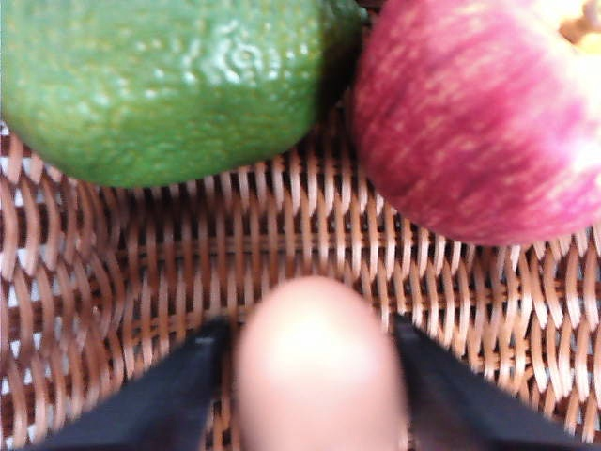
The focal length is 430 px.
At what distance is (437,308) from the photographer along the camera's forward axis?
0.14m

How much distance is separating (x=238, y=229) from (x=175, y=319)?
34mm

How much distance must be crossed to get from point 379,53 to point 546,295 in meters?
0.10

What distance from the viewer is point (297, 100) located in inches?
3.73

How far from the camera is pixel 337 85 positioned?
0.10m

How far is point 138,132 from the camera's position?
8.7cm

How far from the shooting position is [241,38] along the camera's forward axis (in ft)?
0.27

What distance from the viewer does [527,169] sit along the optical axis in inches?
2.82

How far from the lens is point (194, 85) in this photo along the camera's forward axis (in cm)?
8.3

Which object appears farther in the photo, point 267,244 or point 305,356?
point 267,244

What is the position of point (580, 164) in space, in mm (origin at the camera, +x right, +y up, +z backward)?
(43, 10, -69)

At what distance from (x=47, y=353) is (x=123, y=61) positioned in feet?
0.27

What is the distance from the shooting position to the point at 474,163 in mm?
75

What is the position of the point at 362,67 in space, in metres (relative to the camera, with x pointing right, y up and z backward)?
(0.011, 0.034, -0.092)

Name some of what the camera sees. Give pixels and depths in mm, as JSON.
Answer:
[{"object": "pale egg", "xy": [319, 366], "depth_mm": 94}, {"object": "bumpy green fruit", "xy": [169, 85], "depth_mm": 82}, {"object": "woven floor", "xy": [282, 235], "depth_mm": 135}, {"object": "red apple", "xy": [479, 122], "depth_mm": 71}]

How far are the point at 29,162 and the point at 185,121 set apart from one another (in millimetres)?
61

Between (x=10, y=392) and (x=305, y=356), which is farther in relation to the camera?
(x=10, y=392)

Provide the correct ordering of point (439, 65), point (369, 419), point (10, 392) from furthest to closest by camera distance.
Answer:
point (10, 392)
point (369, 419)
point (439, 65)
